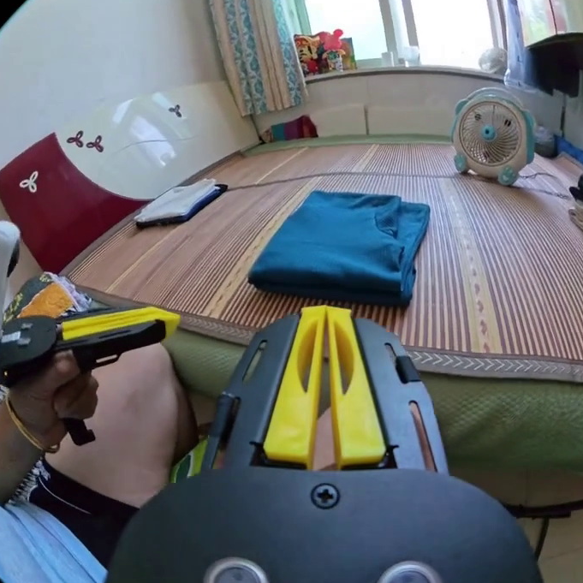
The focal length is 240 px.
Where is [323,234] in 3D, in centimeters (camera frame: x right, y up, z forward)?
(6.4, 11.9, 48.5)

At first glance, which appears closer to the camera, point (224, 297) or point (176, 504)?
point (176, 504)

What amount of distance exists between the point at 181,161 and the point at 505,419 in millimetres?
1799

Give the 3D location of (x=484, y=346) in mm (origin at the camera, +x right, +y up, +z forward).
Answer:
(252, -69, 244)

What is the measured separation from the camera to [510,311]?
0.853ft

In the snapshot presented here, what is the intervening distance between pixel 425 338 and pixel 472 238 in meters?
0.291

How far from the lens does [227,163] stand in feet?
5.337

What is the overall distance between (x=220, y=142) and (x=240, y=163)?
28.9cm

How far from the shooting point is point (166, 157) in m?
1.242

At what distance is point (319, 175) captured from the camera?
3.001ft

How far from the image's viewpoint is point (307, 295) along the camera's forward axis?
1.329 feet

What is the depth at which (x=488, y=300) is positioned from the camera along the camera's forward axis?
0.952 ft

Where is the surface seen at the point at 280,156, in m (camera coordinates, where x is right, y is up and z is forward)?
(-0.093, 0.889, 1.456)

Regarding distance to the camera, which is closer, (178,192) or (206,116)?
(178,192)

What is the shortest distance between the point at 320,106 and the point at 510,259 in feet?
6.402

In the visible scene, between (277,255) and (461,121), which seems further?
(461,121)

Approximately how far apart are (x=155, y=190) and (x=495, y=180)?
1.627m

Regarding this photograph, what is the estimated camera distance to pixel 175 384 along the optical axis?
0.444 meters

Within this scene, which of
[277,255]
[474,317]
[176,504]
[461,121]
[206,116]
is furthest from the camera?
[206,116]

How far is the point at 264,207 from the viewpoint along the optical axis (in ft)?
2.494

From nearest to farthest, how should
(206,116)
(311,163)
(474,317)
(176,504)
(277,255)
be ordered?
(176,504), (474,317), (277,255), (311,163), (206,116)

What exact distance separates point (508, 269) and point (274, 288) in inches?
17.05

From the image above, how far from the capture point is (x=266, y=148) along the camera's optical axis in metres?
1.791
